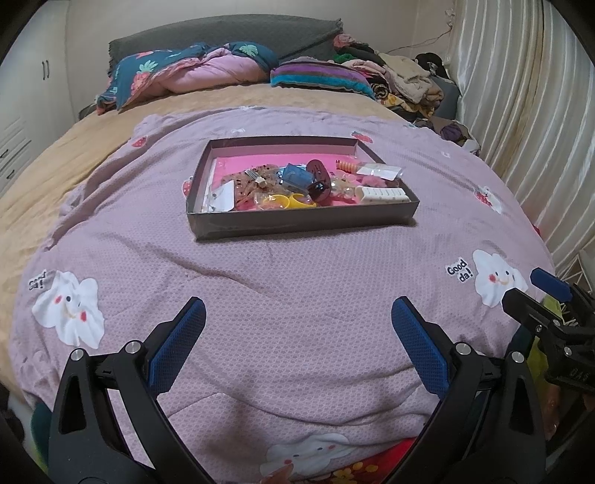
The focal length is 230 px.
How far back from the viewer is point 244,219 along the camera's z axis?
24.7 centimetres

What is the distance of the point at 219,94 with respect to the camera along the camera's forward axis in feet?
2.98

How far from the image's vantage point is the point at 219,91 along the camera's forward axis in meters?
0.97

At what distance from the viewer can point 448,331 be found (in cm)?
19.4

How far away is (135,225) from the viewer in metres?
0.26

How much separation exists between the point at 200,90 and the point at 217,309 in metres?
1.30

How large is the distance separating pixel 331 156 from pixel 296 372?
39.3 centimetres

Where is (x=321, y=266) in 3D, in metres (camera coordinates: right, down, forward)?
(0.026, 0.031, 0.246)

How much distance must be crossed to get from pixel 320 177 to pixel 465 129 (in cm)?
175.1

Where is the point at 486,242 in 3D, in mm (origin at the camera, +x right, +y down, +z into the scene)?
(329, 9, 298)

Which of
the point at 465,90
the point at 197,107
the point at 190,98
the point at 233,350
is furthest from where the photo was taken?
the point at 465,90

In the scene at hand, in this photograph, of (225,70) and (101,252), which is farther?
(225,70)

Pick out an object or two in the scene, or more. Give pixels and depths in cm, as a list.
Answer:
- dark maroon oval hair clip [319,179]: 33.7 cm
- blue packet [296,175]: 31.1 cm
- shallow rectangular box [305,223]: 27.0 cm
- mauve quilt [260,290]: 21.7 cm
- white ribbed oblong case [385,194]: 29.0 cm

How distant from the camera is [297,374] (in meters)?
0.16

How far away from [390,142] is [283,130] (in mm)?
284

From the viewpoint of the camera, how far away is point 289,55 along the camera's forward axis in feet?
5.04

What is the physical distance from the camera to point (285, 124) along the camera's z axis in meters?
0.55

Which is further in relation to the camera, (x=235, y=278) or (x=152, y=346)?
(x=235, y=278)
